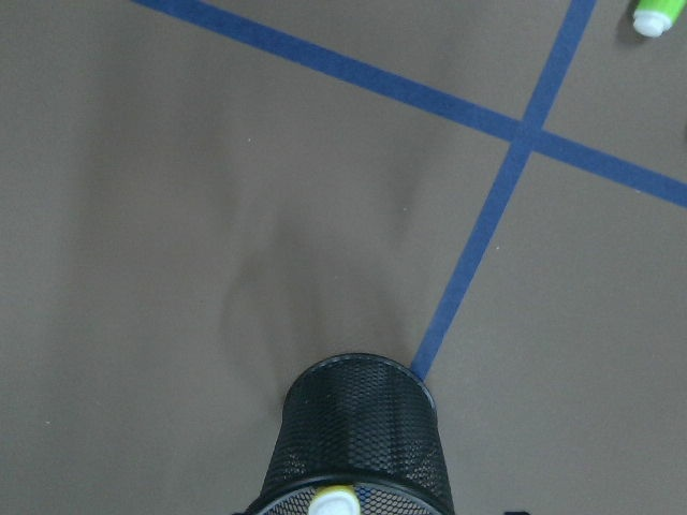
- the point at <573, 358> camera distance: 252mm
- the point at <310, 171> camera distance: 232mm
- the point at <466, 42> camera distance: 213mm
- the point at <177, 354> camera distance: 263mm
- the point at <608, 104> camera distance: 217mm
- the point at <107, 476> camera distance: 289mm
